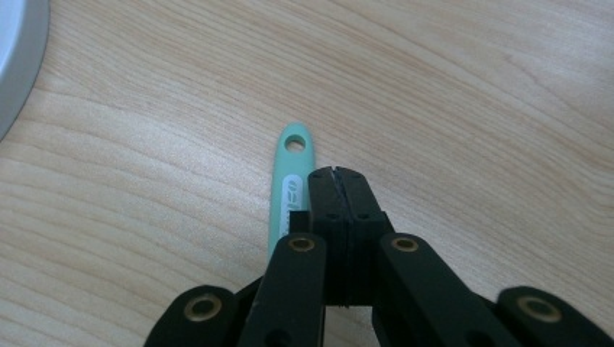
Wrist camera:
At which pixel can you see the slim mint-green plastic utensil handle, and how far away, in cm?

column 287, row 185, 10 cm

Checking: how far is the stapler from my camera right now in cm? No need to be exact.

Not found.

